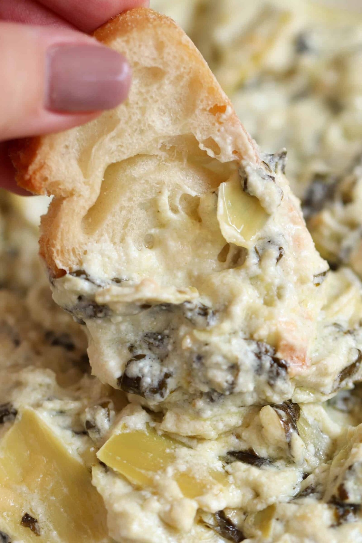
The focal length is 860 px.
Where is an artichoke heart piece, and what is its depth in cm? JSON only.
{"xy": [155, 462], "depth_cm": 14.4}
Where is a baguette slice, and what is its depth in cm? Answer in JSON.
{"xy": [178, 236], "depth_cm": 15.1}
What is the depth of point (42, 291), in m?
0.190
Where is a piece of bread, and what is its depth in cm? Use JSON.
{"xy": [128, 134], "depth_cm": 14.7}
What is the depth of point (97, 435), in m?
0.149
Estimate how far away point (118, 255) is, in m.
0.150
